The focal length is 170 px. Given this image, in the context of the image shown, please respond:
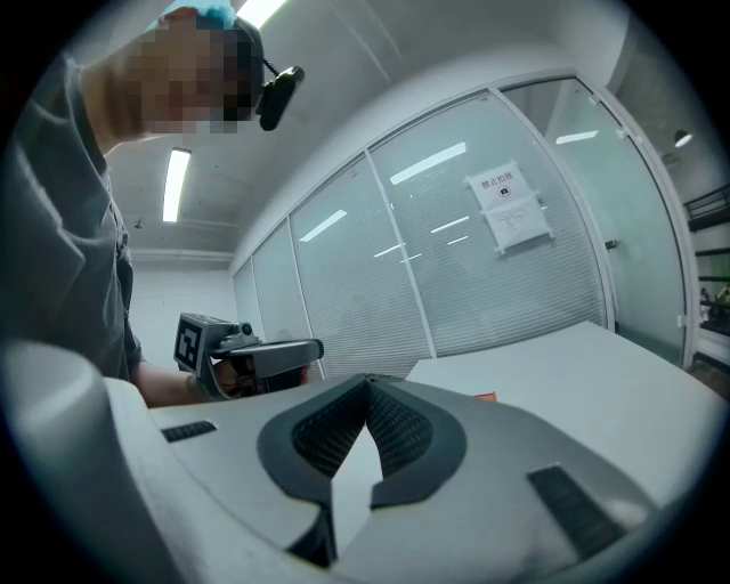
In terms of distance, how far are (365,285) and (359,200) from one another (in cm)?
67.4

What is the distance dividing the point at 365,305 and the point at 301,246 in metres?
0.921

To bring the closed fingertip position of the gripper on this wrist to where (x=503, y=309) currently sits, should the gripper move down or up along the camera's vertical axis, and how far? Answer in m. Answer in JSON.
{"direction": "down", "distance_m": 0.064}

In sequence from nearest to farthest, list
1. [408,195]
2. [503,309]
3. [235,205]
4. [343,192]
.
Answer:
[503,309], [408,195], [343,192], [235,205]

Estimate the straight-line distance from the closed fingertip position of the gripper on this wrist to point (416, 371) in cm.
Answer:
94.1

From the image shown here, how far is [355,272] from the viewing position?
4.292ft

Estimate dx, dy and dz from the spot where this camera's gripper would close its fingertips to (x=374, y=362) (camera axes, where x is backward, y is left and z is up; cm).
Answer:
(-114.4, -8.1, -51.0)

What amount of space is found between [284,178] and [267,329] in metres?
1.996

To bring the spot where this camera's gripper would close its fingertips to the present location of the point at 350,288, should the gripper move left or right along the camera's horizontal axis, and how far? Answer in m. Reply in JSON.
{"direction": "left", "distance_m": 0.105}

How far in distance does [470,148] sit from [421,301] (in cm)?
104.6

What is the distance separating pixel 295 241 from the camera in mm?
1703

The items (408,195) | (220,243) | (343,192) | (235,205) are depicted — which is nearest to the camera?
(408,195)

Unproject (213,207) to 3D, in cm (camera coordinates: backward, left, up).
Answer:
(-233.7, 273.7, 147.9)

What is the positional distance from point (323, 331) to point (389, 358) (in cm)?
66.9

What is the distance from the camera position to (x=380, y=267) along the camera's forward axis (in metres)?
1.190

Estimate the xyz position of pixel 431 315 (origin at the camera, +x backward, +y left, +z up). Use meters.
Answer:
(-1.019, -0.414, -0.167)

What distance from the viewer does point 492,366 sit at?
2.101ft

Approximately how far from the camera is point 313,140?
1547mm

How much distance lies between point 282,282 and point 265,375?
6.244ft

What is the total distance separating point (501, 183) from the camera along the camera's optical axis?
73.3cm

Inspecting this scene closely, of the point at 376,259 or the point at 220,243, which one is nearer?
the point at 376,259

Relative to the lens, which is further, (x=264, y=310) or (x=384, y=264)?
(x=264, y=310)

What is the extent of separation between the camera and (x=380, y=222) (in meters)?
1.175

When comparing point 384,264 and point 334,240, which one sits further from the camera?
point 334,240

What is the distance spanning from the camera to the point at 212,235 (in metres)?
2.779

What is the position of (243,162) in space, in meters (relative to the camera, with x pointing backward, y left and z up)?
(-1.891, 1.807, 1.878)

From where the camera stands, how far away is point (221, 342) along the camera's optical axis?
17.1 cm
